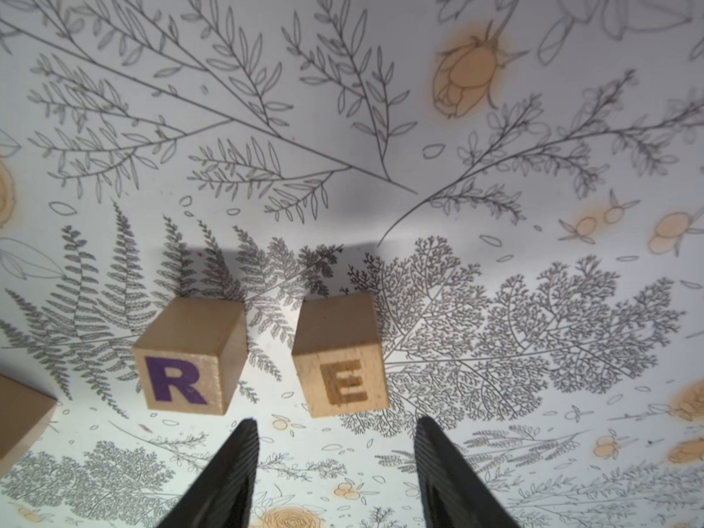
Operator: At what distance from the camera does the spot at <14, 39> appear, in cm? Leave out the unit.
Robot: 7.9
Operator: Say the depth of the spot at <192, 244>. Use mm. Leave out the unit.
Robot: 107
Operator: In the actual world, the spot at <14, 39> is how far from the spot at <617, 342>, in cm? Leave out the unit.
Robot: 23.5
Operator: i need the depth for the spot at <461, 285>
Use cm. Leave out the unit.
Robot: 11.9
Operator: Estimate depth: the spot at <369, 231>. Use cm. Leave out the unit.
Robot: 10.8
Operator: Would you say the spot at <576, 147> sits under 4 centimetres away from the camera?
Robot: no
